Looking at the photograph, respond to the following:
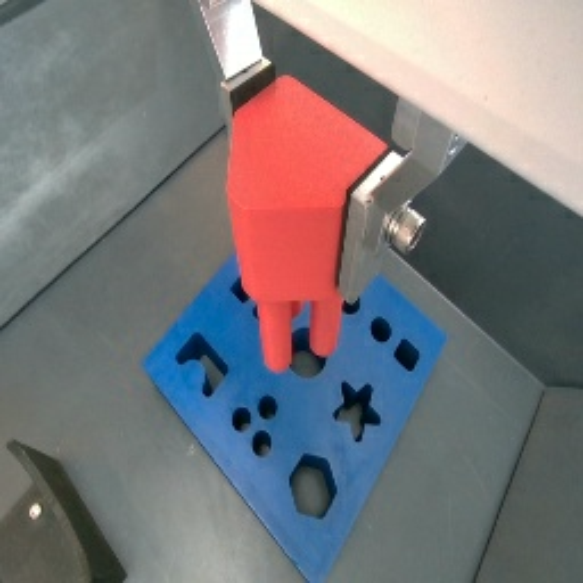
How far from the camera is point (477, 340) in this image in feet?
1.426

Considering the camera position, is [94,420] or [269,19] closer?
[94,420]

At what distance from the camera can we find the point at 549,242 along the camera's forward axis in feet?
1.154

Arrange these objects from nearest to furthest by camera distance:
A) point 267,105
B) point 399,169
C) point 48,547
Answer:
point 399,169
point 267,105
point 48,547

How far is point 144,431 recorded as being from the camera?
385 mm

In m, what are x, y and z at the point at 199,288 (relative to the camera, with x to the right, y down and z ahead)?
(-0.109, -0.003, 0.453)

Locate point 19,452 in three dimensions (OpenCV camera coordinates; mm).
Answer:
(-233, 106, 309)

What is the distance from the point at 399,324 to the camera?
1.261 feet

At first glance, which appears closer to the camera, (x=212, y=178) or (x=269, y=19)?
(x=269, y=19)

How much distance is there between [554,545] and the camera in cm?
31.3

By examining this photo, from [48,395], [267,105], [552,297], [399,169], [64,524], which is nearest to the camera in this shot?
[399,169]

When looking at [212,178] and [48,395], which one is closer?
[48,395]

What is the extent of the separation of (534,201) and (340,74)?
0.239 meters

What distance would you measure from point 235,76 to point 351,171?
55 millimetres

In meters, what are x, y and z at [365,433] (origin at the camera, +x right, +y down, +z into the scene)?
(0.077, 0.103, 0.340)

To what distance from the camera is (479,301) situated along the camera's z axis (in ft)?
1.407

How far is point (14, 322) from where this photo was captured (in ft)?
1.407

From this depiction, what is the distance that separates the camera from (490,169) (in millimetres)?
365

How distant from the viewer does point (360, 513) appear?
360 millimetres

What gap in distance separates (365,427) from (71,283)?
1.251ft

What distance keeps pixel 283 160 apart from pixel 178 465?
0.326 metres

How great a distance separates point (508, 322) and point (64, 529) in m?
0.479

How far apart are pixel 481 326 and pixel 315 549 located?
0.949ft
